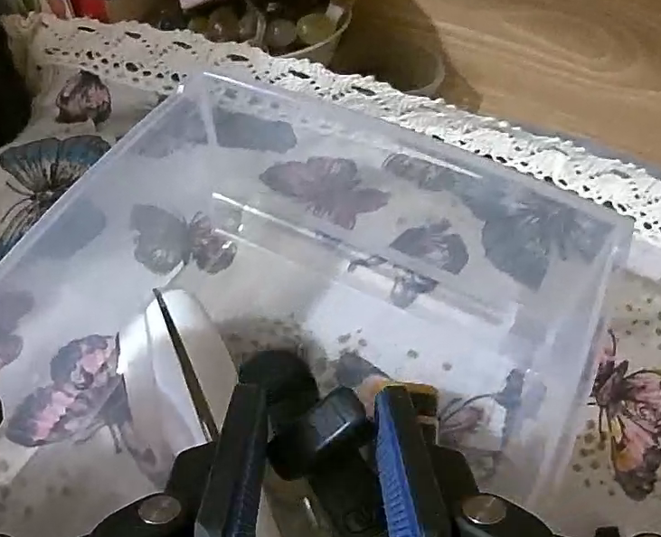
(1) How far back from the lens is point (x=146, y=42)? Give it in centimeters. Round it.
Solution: around 27 cm
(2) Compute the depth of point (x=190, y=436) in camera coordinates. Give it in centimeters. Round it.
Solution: around 15 cm
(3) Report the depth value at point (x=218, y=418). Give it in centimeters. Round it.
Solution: around 16 cm
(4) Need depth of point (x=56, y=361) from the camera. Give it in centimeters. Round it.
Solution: around 20 cm
